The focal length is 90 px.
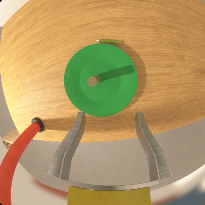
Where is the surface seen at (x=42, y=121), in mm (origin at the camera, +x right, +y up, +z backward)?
(-323, -98, -423)

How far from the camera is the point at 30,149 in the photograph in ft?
5.484

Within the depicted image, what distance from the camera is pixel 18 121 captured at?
0.456 metres

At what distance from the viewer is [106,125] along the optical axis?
39.4 cm

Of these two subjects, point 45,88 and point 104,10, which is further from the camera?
point 45,88

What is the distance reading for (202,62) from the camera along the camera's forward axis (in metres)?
0.241

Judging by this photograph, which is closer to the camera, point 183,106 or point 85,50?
point 85,50

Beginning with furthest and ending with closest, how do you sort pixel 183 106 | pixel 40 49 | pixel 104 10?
pixel 183 106 > pixel 40 49 > pixel 104 10

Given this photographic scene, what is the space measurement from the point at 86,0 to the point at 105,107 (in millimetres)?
477

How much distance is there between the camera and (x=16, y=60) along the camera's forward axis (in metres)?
0.323

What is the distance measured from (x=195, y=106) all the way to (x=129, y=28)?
51.4cm

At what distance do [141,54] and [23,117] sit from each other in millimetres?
717

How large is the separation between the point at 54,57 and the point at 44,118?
0.987ft

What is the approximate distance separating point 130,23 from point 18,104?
27.96 inches

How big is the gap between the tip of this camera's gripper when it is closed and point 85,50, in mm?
255

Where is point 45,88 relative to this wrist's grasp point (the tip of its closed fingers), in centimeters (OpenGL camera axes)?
(-27.0, 8.4, -21.9)

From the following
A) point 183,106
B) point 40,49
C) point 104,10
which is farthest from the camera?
point 183,106

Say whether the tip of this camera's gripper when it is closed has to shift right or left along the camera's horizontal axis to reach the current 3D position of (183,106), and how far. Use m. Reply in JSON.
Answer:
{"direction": "right", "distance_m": 0.385}

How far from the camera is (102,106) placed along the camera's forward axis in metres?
0.355

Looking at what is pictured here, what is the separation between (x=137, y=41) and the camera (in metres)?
0.271

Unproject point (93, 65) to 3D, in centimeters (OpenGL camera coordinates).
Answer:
(-3.3, 13.2, -31.3)

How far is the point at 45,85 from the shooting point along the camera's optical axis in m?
0.356

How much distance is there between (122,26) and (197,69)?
16.51 inches

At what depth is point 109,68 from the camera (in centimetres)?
31.1

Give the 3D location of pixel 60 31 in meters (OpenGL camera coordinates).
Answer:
(-0.180, 0.287, -0.276)

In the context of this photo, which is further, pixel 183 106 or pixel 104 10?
pixel 183 106
